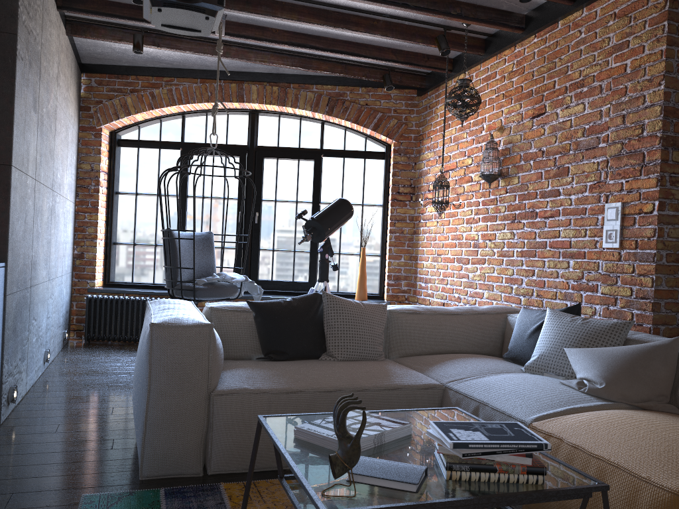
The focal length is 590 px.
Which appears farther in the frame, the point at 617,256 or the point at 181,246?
the point at 181,246

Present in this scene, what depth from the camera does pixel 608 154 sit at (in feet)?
11.2

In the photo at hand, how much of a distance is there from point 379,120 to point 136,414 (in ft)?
13.4

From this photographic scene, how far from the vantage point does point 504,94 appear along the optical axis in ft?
14.6

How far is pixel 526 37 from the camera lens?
4177 mm

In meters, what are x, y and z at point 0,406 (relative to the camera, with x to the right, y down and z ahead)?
(-1.74, 0.76, 3.02)

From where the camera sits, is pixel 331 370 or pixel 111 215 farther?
pixel 111 215

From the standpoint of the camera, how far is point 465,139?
4.99 meters

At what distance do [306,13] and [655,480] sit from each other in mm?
3644

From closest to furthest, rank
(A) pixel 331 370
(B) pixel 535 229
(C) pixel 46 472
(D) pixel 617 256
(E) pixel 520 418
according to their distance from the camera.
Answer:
(E) pixel 520 418, (C) pixel 46 472, (A) pixel 331 370, (D) pixel 617 256, (B) pixel 535 229

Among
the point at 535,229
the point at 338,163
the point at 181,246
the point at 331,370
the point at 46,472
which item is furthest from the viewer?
the point at 338,163

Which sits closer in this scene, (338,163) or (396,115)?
(396,115)

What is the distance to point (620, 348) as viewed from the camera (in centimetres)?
259

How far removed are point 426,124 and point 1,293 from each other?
4.01 metres

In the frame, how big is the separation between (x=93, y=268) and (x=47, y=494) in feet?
12.9

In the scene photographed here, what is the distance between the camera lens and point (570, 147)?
3.73 metres

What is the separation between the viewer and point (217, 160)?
42965 millimetres

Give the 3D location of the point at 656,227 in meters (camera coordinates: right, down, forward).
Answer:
(1.66, -0.16, 3.08)

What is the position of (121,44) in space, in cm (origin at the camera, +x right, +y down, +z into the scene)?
(-192, -189, 519)

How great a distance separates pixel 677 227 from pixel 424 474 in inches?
93.4

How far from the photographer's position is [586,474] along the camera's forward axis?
155 centimetres

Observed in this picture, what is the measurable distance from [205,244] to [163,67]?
2.20 meters

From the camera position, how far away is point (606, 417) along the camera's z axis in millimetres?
2174
